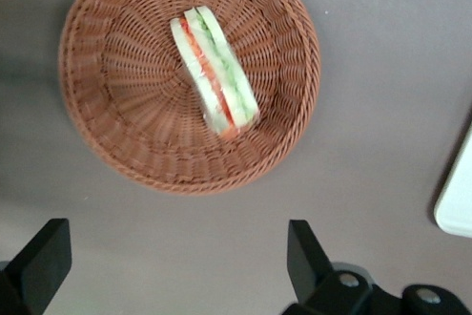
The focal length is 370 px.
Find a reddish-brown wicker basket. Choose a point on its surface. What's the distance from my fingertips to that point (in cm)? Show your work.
Where the fingertips would meet: at (182, 224), depth ≈ 16.3 cm
Reddish-brown wicker basket: at (132, 100), depth ≈ 47.1 cm
Forward = object depth − fingertip depth = 47.1 − 16.3 = 30.8 cm
Right of the fingertips ≈ -8.6 cm
Down from the fingertips ≈ -5.9 cm
Distance = √(forward² + right² + down²) = √(30.8² + (-8.6)² + (-5.9)²) = 32.5 cm
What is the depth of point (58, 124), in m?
0.499
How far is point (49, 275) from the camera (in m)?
0.129
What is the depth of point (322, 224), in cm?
53.6
